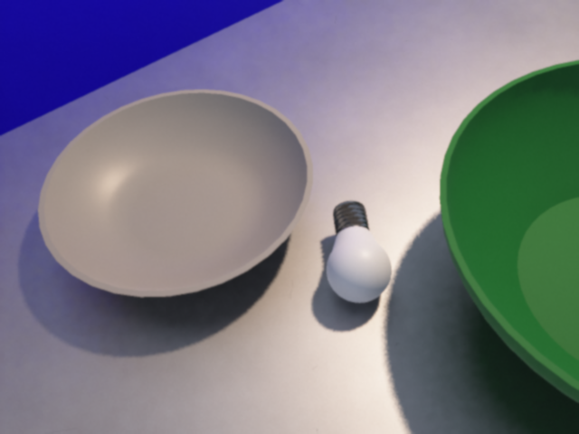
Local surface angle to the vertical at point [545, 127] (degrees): 38°
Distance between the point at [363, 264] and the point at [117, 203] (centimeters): 14.5 centimetres
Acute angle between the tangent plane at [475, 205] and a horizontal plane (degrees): 50°
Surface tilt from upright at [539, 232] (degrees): 90°
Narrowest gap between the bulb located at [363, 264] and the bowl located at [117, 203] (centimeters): 1.5 centimetres
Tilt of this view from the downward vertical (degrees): 39°
